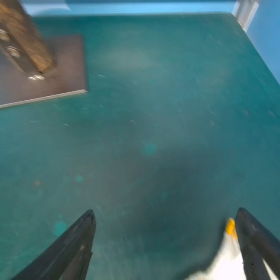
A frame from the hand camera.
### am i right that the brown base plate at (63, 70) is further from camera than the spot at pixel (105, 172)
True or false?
True.

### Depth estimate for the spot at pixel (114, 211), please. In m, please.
0.179 m.

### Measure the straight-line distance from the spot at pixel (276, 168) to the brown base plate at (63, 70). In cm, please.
35.5 cm.

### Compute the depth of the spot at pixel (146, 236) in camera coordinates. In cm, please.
16.6 cm.

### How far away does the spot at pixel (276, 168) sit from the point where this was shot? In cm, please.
18.7 cm.

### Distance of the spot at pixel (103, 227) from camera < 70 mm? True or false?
False.

